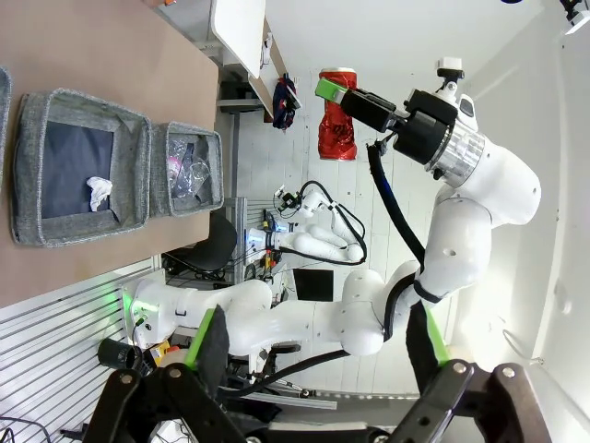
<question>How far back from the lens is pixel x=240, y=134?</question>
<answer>About 3.857 m</answer>
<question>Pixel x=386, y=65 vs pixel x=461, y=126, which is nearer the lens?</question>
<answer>Pixel x=461, y=126</answer>
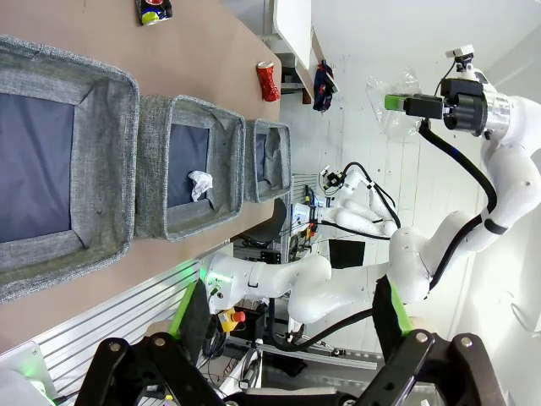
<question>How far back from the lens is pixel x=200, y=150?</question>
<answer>About 0.626 m</answer>
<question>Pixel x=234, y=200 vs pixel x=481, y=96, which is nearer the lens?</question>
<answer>Pixel x=481, y=96</answer>
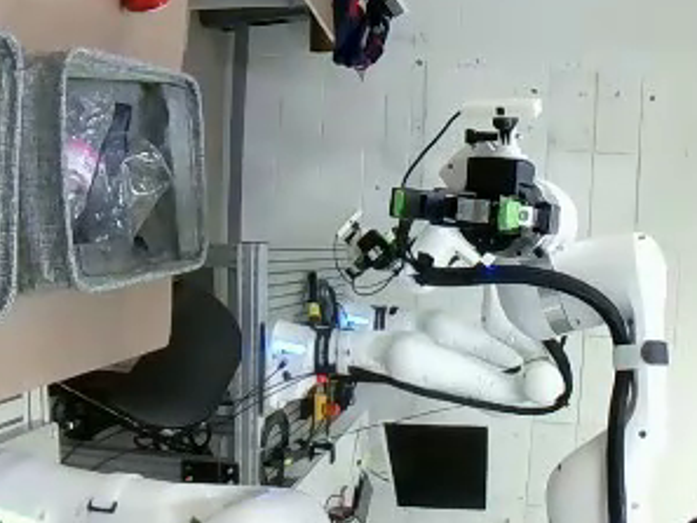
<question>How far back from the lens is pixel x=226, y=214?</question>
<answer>About 3.954 m</answer>
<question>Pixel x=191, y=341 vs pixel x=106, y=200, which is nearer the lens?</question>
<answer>Pixel x=106, y=200</answer>
